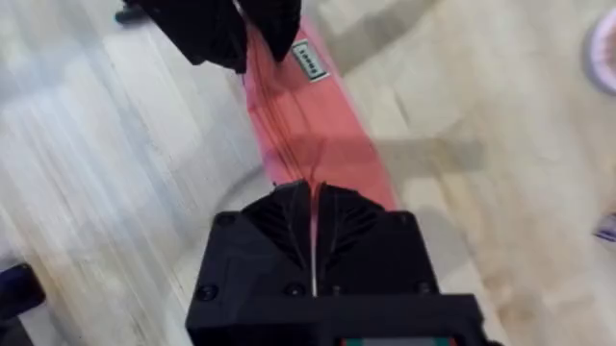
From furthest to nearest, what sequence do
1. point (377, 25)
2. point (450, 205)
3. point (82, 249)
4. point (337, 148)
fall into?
1. point (82, 249)
2. point (450, 205)
3. point (377, 25)
4. point (337, 148)

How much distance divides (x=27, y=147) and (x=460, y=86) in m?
0.427

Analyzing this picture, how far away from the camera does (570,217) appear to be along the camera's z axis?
0.334 meters

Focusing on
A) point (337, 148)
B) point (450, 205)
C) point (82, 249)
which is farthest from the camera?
point (82, 249)

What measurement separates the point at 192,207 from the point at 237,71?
6.42 inches

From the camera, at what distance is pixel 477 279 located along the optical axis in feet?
1.137

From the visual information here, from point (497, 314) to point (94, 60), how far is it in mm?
467

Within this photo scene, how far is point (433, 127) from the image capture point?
32.8 cm

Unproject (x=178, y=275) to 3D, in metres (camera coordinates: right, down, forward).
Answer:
(-0.137, 0.111, 0.361)

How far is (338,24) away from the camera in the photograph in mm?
318

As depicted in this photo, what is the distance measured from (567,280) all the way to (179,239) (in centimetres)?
38.5

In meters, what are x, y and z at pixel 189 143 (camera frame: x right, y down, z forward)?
(-0.120, -0.024, 0.344)

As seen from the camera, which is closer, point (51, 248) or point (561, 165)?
point (561, 165)

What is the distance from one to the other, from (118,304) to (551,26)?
492 millimetres

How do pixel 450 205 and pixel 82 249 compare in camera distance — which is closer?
pixel 450 205

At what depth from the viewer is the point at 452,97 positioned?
0.322 m

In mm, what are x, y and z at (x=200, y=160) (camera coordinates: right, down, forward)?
(-109, -7, 346)

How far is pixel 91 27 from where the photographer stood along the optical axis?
334mm

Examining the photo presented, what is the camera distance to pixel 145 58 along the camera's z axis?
335 mm

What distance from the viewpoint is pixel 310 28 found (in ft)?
1.049

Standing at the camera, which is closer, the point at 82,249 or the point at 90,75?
the point at 90,75

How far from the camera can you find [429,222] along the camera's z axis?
1.120 ft

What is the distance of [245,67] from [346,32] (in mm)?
117
